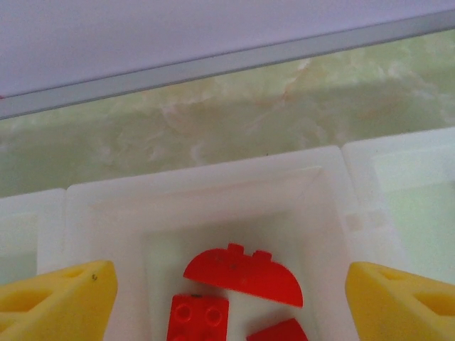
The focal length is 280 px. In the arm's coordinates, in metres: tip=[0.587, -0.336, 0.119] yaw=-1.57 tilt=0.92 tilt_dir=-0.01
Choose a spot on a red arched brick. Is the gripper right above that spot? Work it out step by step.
Red arched brick: pixel (242, 273)
Going straight down, the gripper lands at: (229, 269)
Error right in the picture ~ 0.006 m
Error up in the picture ~ -0.002 m
Picture right, in the arm's axes = (cos(yaw), sin(yaw)) = (cos(-1.57), sin(-1.57)) = (0.001, -1.000)
Picture up, in the arm's axes = (-sin(yaw), cos(yaw)) = (1.000, 0.001)
Move = error right * picture right + error up * picture up = 0.006 * (0.001, -1.000) + (-0.002) * (1.000, 0.001) = (-0.002, -0.006) m
Goal = tip + move = (0.587, -0.336) + (-0.002, -0.006) = (0.585, -0.342) m
Length of the move = sqrt((-0.002)**2 + (-0.006)**2) = 0.006 m
Lined up (within 0.02 m)? 0.006 < 0.02, so yes
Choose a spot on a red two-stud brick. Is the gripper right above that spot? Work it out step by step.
Red two-stud brick: pixel (200, 320)
Going straight down, the gripper lands at: (229, 269)
Error right in the picture ~ -0.016 m
Error up in the picture ~ -0.025 m
Picture right, in the arm's axes = (cos(yaw), sin(yaw)) = (cos(-1.57), sin(-1.57)) = (0.001, -1.000)
Picture up, in the arm's axes = (-sin(yaw), cos(yaw)) = (1.000, 0.001)
Move = error right * picture right + error up * picture up = -0.016 * (0.001, -1.000) + (-0.025) * (1.000, 0.001) = (-0.025, 0.016) m
Goal = tip + move = (0.587, -0.336) + (-0.025, 0.016) = (0.562, -0.320) m
Length of the move = sqrt((-0.025)**2 + 0.016**2) = 0.030 m
Lined up (within 0.02 m)? 0.030 >= 0.02, so no
